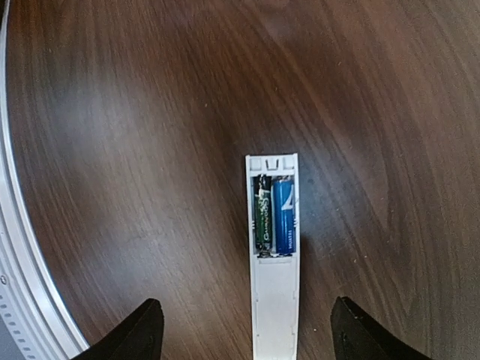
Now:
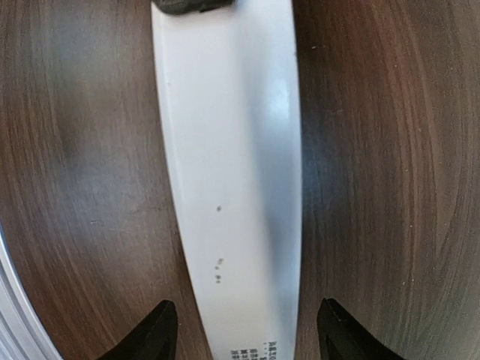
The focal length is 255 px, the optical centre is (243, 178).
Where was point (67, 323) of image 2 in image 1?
[102, 333]
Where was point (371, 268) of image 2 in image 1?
[310, 251]
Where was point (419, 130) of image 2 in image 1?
[314, 127]
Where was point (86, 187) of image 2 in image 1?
[96, 233]
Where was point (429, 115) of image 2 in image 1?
[322, 111]
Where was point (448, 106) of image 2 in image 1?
[343, 95]
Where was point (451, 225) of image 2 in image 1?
[392, 195]
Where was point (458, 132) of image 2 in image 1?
[364, 112]
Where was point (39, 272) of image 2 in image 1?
[78, 297]
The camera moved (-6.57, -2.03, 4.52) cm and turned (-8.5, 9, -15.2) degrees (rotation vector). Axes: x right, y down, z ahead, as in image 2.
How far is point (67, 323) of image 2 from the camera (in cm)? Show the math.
Match in image 1: (102, 333)
Lens distortion: too large to triangulate
Estimated depth: about 11.3 cm
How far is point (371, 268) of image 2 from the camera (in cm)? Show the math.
Match in image 1: (310, 251)
Lens distortion: too large to triangulate
Estimated depth: about 12.6 cm
